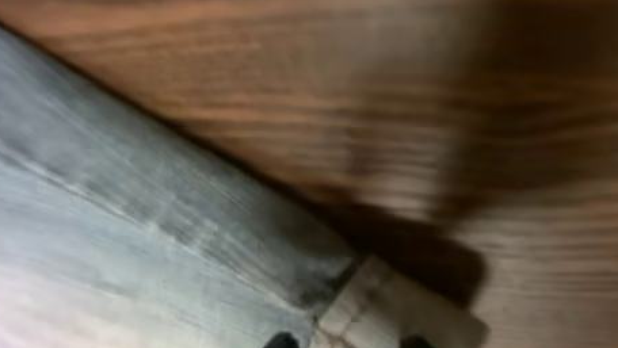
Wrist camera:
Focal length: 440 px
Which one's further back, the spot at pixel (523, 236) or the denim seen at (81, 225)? The denim seen at (81, 225).
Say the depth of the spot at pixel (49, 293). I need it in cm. Approximately 17.2 centimeters.
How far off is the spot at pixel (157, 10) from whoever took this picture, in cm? Approximately 10.3 centimeters.
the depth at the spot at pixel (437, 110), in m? Approximately 0.093 meters.
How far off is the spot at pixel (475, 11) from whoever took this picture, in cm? Approximately 8.2 centimeters.
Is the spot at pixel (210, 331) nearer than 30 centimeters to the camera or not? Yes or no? Yes.
